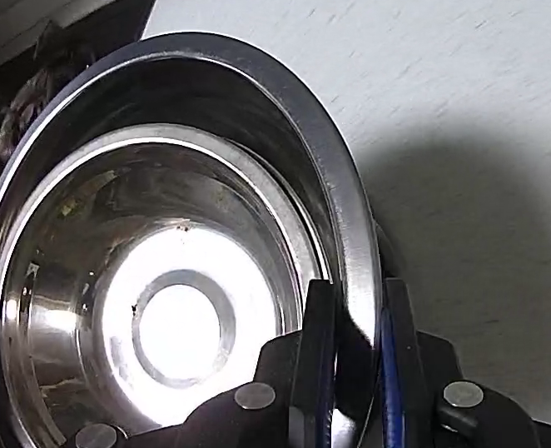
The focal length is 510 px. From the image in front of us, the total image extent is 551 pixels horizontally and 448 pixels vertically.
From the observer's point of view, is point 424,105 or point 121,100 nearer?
point 121,100

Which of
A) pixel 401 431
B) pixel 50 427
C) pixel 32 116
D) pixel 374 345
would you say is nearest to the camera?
pixel 401 431

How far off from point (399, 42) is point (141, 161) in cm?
20.3

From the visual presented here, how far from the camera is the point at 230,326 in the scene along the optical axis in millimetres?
183

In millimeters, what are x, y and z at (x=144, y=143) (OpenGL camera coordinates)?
(-47, 28, -178)

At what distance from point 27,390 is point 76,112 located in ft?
0.379

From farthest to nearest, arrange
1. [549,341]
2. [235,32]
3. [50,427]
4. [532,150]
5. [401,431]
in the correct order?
[235,32], [532,150], [549,341], [50,427], [401,431]

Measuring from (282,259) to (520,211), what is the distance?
0.455ft

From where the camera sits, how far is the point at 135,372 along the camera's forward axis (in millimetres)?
197

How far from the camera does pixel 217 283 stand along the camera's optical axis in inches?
7.41

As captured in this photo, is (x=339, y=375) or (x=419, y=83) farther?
(x=419, y=83)

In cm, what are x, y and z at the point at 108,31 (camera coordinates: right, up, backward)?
(-19.6, 21.2, -53.3)

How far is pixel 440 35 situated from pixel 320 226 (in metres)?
0.210

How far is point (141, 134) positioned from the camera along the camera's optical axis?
0.177 m

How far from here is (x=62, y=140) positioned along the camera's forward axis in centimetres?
20.5

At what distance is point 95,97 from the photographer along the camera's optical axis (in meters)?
0.194

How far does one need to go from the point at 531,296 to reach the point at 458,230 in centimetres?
5.2

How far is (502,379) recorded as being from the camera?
0.691 feet

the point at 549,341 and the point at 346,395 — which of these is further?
the point at 549,341

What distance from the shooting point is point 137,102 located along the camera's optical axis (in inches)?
7.48

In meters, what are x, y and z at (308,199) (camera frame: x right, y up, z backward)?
(0.010, 0.007, -0.151)

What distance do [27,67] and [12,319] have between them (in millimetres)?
566

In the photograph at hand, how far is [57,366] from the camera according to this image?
0.640ft
